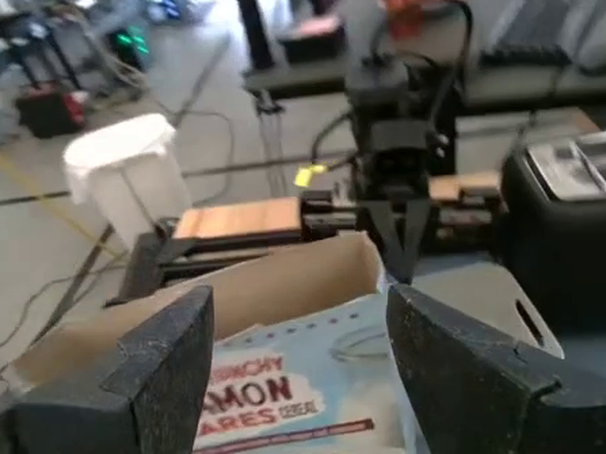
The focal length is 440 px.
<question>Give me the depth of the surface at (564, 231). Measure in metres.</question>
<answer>0.400</answer>
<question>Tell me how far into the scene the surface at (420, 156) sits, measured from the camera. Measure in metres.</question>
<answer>0.400</answer>
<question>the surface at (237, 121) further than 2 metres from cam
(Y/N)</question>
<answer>Y</answer>
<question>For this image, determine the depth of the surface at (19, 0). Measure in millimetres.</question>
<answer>3278</answer>
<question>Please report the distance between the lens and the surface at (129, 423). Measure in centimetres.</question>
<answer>5.3</answer>
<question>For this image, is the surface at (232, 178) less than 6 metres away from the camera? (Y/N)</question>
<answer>Y</answer>
